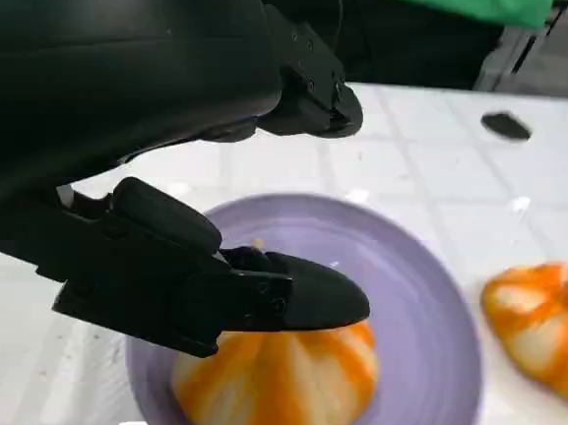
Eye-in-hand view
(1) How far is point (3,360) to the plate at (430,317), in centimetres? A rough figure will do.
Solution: 25 centimetres
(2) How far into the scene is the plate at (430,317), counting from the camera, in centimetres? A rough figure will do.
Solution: 24 centimetres
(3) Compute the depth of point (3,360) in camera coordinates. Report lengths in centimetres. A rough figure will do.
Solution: 21 centimetres
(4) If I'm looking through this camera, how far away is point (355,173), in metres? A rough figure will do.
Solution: 0.36 metres
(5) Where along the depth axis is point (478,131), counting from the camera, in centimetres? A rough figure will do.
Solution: 43 centimetres
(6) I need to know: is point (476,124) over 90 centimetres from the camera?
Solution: No
